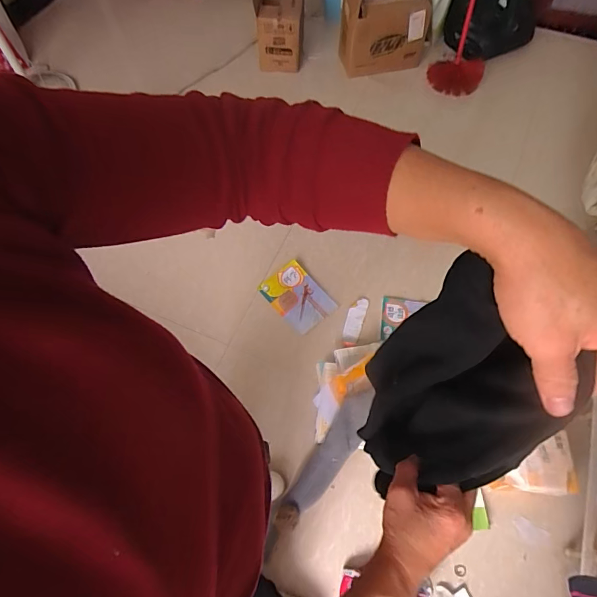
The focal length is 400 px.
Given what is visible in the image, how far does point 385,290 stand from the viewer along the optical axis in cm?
154.6

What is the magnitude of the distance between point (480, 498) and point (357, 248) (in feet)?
3.092

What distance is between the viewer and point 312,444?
4.229 ft

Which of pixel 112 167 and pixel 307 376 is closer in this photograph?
pixel 112 167

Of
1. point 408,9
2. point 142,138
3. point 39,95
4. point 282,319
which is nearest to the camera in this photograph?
point 39,95

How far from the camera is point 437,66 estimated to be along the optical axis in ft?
7.263

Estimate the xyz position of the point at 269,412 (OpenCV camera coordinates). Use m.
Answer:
(-0.099, 0.395, 1.371)

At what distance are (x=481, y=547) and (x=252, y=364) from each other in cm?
90.9

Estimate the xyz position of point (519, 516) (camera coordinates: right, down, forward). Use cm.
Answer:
(67.9, 66.8, 121.7)

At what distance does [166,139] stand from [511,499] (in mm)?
1426

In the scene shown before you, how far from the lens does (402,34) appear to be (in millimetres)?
2085

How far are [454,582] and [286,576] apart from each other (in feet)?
1.587

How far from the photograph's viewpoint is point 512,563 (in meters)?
1.156

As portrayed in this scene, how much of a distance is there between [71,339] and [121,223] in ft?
0.375

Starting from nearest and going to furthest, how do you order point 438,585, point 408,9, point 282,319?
point 438,585
point 282,319
point 408,9

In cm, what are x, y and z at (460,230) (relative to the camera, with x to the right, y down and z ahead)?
(9.2, -3.9, 22.6)

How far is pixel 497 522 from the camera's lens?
119.7cm

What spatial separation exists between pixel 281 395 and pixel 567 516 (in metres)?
0.965

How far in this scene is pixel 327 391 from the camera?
1344mm

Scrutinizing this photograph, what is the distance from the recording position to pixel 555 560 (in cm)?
116.1

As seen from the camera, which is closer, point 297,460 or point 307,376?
point 297,460

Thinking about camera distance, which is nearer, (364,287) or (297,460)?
(297,460)

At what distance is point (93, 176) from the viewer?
26.8 cm
